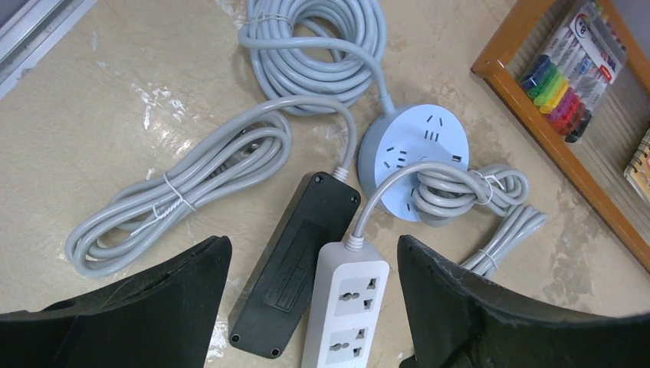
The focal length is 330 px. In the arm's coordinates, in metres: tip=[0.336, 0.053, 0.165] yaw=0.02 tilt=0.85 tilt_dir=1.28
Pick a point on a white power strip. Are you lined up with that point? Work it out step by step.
White power strip: at (350, 271)
Going straight down, the gripper lands at: (263, 210)
Gap right in the image ≈ 0.055 m
Gap up in the image ≈ -0.042 m
Image right, in the arm's axes = (cos(yaw), sin(yaw)) = (cos(0.02), sin(0.02)) = (1.000, 0.020)
Image up, in the arm's axes = (-sin(yaw), cos(yaw)) = (-0.020, 1.000)
Move = gap right · image right + gap up · image up = 0.055 · (1.000, 0.020) + (-0.042) · (-0.020, 1.000) = (0.056, -0.041) m
Goal = tip + move = (0.336, 0.053) + (0.056, -0.041) = (0.392, 0.012) m
Length of the move = √(0.056² + (-0.041)²) = 0.069 m
Lined up (within 0.02 m)? 0.069 ≥ 0.02, so no
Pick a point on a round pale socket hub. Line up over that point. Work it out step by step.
Round pale socket hub: at (414, 136)
Going straight down, the gripper lands at: (263, 210)
Gap right in the image ≈ 0.124 m
Gap up in the image ≈ 0.066 m
Image right, in the arm's axes = (cos(yaw), sin(yaw)) = (cos(0.02), sin(0.02)) = (1.000, 0.020)
Image up, in the arm's axes = (-sin(yaw), cos(yaw)) = (-0.020, 1.000)
Move = gap right · image right + gap up · image up = 0.124 · (1.000, 0.020) + 0.066 · (-0.020, 1.000) = (0.123, 0.068) m
Goal = tip + move = (0.336, 0.053) + (0.123, 0.068) = (0.459, 0.121) m
Length of the move = √(0.123² + 0.068²) = 0.141 m
Lined up already (within 0.02 m)? 0.141 ≥ 0.02, so no
